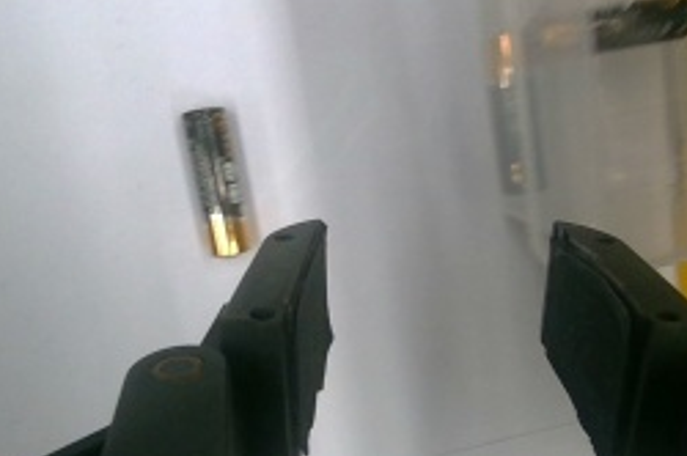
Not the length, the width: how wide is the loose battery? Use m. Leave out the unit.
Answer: 0.014
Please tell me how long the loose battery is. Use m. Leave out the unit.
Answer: 0.049
